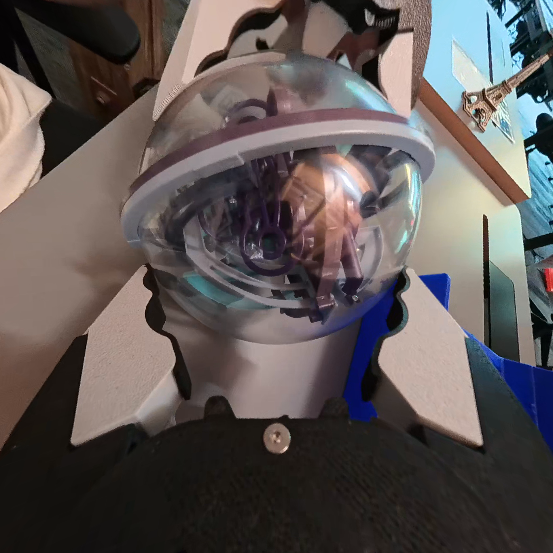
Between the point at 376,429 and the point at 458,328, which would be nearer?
the point at 376,429

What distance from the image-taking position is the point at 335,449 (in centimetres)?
4.8

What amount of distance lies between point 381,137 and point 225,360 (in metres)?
0.186

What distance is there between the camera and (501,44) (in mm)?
966

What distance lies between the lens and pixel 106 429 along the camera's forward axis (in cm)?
5.5

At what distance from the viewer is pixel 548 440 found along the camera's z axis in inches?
9.36

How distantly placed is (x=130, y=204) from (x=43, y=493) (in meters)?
0.080

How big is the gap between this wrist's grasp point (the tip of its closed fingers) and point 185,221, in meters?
0.072

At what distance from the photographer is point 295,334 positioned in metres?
0.116

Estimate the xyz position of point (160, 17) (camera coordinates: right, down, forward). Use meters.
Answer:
(-0.326, -0.732, 0.655)

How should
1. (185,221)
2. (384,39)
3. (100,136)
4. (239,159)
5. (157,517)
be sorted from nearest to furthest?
(157,517), (239,159), (185,221), (384,39), (100,136)

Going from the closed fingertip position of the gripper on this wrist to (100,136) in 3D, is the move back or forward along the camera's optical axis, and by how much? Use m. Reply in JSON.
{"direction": "forward", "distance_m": 0.044}

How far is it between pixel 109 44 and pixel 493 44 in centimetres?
137.2

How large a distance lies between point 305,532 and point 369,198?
0.093 metres

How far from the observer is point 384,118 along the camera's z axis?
73 mm

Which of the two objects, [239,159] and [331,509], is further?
[239,159]

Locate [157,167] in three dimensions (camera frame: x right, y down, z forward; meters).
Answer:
(-0.040, -0.036, 0.077)

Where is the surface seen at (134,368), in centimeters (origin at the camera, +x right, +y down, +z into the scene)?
(-4.1, 2.7, 6.8)

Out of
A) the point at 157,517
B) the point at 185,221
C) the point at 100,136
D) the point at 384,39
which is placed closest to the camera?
the point at 157,517

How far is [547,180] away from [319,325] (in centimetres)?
571.3

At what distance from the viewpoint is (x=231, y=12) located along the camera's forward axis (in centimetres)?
11.0

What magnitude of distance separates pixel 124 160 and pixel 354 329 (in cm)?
28.4

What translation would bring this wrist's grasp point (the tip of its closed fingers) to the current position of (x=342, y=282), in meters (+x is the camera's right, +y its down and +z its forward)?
(0.028, 0.017, -0.055)

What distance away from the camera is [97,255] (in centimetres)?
17.6

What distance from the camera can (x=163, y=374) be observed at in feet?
0.216

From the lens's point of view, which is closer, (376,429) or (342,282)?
(376,429)

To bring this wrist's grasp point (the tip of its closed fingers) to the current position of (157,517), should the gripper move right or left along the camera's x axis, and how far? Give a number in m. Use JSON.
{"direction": "left", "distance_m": 0.020}
